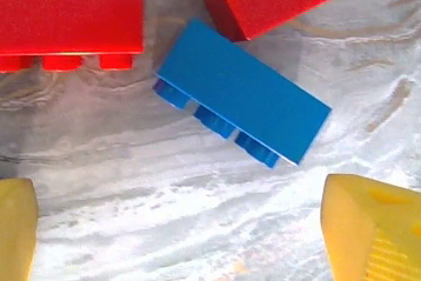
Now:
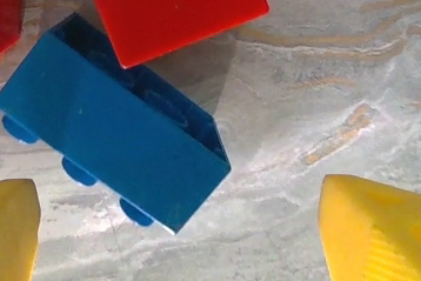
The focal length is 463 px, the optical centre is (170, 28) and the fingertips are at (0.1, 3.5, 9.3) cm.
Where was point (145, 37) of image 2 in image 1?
[260, 17]
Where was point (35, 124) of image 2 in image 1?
[188, 85]
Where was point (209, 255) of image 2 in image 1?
[304, 221]
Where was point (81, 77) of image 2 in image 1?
[220, 49]
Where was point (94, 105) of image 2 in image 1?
[230, 69]
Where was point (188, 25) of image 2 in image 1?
[290, 6]
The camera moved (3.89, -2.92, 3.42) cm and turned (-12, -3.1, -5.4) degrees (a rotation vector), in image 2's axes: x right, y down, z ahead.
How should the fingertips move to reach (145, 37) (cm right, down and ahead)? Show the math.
Match in image 1: (260, 17)
Lens distortion: small
With the camera's turn undone = (260, 17) rotated by (12, 3.1, 5.4) degrees = (294, -72)
Shift in x = 294 - 145 = 149 px
Pixels from centre = 294 - 170 = 124 px
Depth = (focal length * move right - pixels from centre * move ahead) / shift = (463 * 3.89 - 124 * 3.42) / 149 = (1801.07 - 424.08) / 149 = 1376.99 / 149 = 9.2 cm
Right of the camera = (x - centre x) * depth / focal length = (145 - 170) * 9.2 / 463 = -0.5 cm
Down from the camera = (y - centre y) * depth / focal length = (37 - 28) * 9.2 / 463 = 0.2 cm
Offset = (right, down, depth) - fingertips = (-0.5, 0.2, 9.2) - (0.1, 3.5, 9.3) = (-0.6, -3.3, -0.1) cm
Would the fingertips close on that exact spot? no
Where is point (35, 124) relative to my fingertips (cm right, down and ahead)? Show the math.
Match in image 1: (188, 85)
Lens distortion: small
With the camera's turn undone = (188, 85) rotated by (12, 3.1, 5.4) degrees = (212, -10)
Shift in x = 212 - 35 = 177 px
Pixels from centre = 212 - 170 = 42 px
Depth = (focal length * move right - pixels from centre * move ahead) / shift = (463 * 3.89 - 42 * 3.42) / 177 = (1801.07 - 143.64) / 177 = 1657.43 / 177 = 9.4 cm
Right of the camera = (x - centre x) * depth / focal length = (35 - 170) * 9.4 / 463 = -2.7 cm
Down from the camera = (y - centre y) * depth / focal length = (124 - 28) * 9.4 / 463 = 1.9 cm
Offset = (right, down, depth) - fingertips = (-2.7, 1.9, 9.4) - (0.1, 3.5, 9.3) = (-2.8, -1.6, 0.1) cm
Would the fingertips close on that exact spot? maybe
